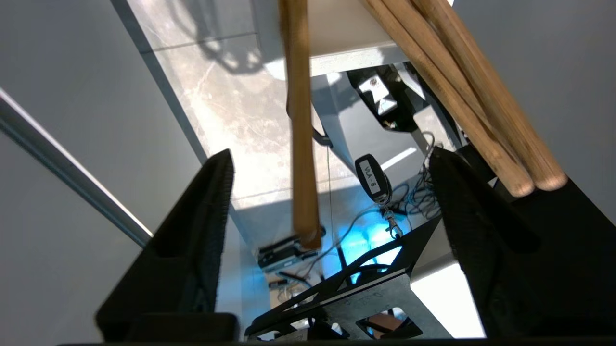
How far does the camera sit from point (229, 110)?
0.846 metres

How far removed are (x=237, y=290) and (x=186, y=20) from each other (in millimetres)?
745

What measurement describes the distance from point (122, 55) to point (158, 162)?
0.615 ft

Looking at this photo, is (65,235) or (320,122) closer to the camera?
(65,235)

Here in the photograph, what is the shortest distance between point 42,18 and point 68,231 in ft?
0.765

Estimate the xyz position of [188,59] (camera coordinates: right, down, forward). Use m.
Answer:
(-0.264, -0.271, 0.723)

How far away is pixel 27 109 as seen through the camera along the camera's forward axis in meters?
0.302

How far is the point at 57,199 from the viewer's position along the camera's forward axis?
31.8 cm

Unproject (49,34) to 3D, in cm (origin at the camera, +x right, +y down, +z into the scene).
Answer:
(-27.9, -15.7, 34.7)

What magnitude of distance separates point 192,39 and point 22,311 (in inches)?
23.90

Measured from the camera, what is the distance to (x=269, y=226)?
1345mm

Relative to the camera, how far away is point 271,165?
1.044 meters

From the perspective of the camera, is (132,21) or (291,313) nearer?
(291,313)

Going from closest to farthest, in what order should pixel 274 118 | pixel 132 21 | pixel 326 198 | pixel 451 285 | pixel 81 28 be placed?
pixel 451 285 < pixel 81 28 < pixel 132 21 < pixel 274 118 < pixel 326 198

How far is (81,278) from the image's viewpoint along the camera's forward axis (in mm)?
329

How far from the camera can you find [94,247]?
14.08 inches

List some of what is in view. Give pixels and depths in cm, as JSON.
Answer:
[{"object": "key fob", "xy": [373, 178], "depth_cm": 36.2}]

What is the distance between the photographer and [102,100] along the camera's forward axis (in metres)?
0.432
